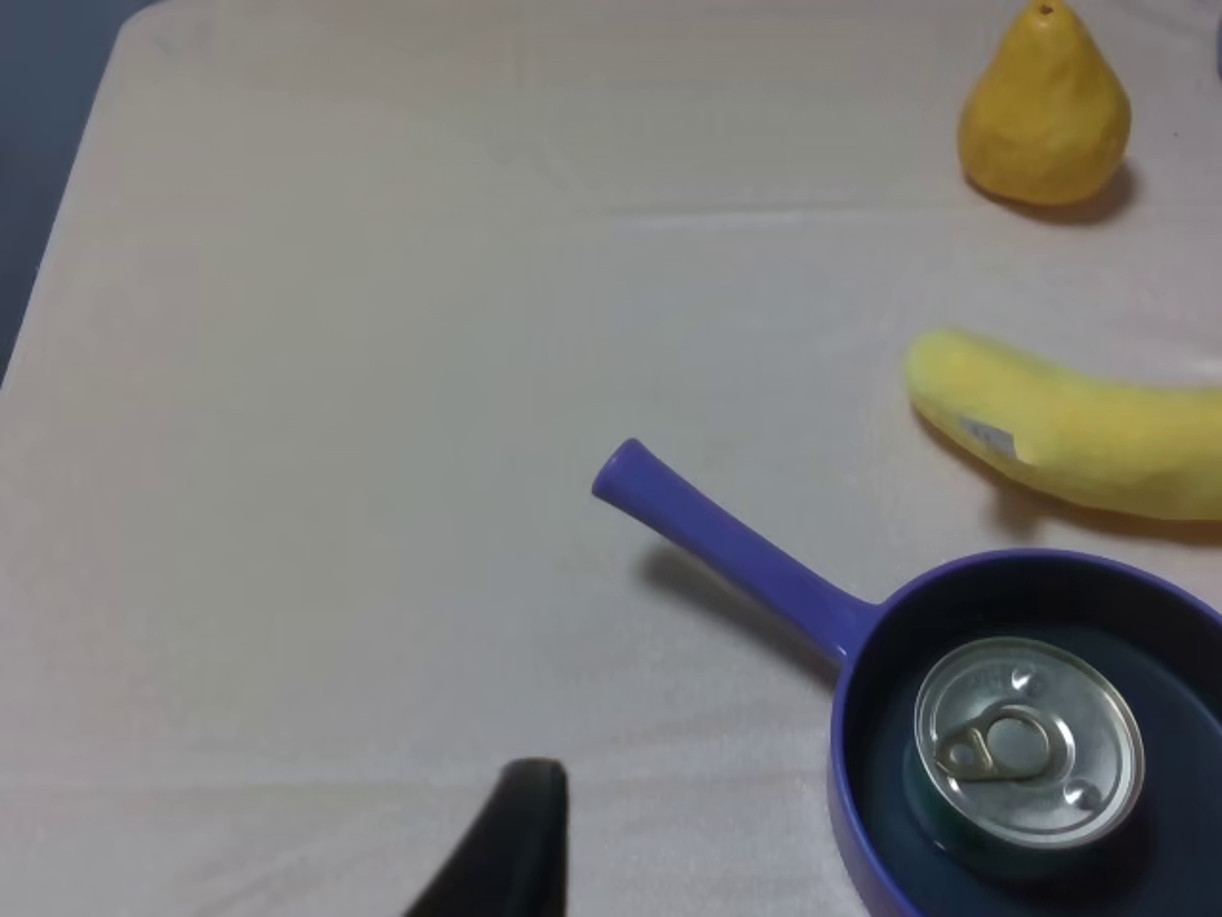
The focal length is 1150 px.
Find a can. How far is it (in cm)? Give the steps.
Location: (1024, 763)
Opposite edges: (1003, 877), (1048, 645)
Apparent size = sqrt((1048 - 1003)**2 + (877 - 645)**2) = 236 px
Actual size ~ 6.9 cm
Distance from the camera = focal length * actual size / apparent size = 1150 * 6.9 / 236 = 33.6 cm
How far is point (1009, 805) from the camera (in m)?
0.326
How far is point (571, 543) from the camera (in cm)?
42.1
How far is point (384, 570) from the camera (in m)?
0.415
